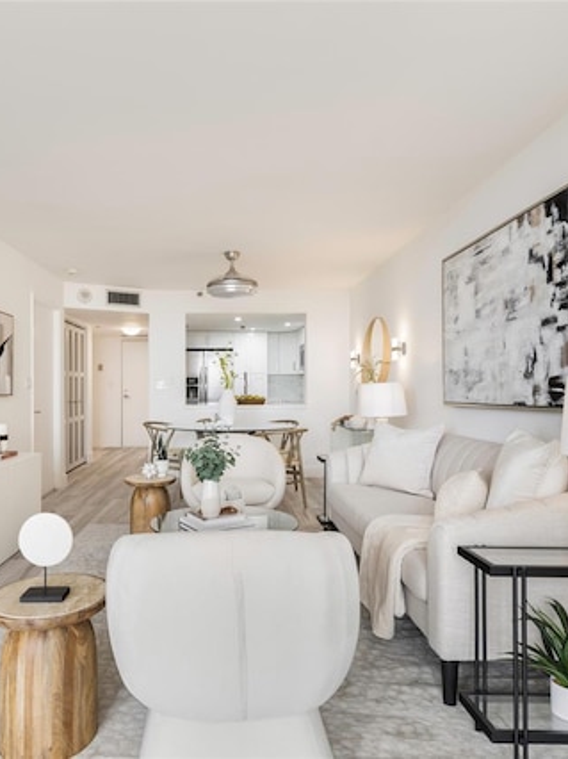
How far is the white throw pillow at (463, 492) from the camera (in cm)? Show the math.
Edge pixels: (436, 495), (487, 495)
True size ≈ 24.8 cm
Size in pixels = 487 - 436 = 51 px
Focal length ≈ 530 px
Distance from the camera = focal length × true size / size in pixels = 530 × 24.8 / 51 = 257.7 cm
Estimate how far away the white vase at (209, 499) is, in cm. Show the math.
Edge pixels: (210, 479), (210, 519)
True size ≈ 22.5 cm
Size in pixels = 519 - 479 = 40 px
Distance from the camera = focal length × true size / size in pixels = 530 × 22.5 / 40 = 298.1 cm
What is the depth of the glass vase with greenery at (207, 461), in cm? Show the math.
Edge pixels: (196, 478), (233, 449)
True size ≈ 26.7 cm
Size in pixels = √((233 - 196)² + (478 - 449)²) = 47 px
Distance from the camera = focal length × true size / size in pixels = 530 × 26.7 / 47 = 301.1 cm
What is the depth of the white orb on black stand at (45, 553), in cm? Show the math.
Edge pixels: (45, 512), (45, 603)
True size ≈ 29.3 cm
Size in pixels = 603 - 512 = 91 px
Distance from the camera = focal length × true size / size in pixels = 530 × 29.3 / 91 = 170.6 cm
